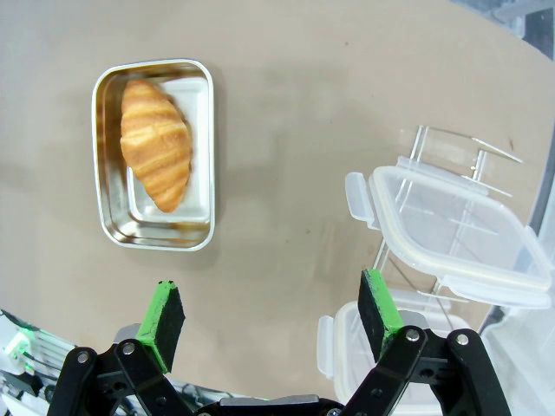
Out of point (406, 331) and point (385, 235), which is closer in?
I'd say point (406, 331).
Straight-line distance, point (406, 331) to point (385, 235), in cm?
It comes to 12.5 centimeters.
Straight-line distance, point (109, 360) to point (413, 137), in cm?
roughly 33.9 centimeters
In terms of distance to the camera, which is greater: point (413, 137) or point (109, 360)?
That would be point (413, 137).
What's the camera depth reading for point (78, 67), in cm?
Roughly 30.7 centimeters from the viewpoint.
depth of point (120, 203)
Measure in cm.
Around 34.6 centimeters.
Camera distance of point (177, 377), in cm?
Somewhere near 41.6 centimeters.
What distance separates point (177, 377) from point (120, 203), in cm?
Roughly 27.3 centimeters.
